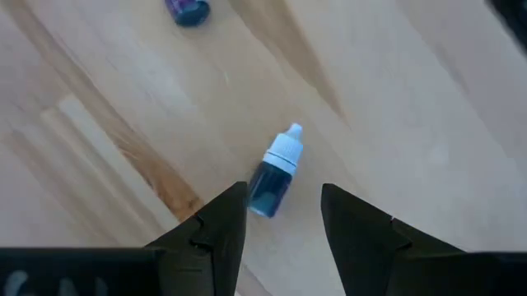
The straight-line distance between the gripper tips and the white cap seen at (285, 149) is 1.7 in.
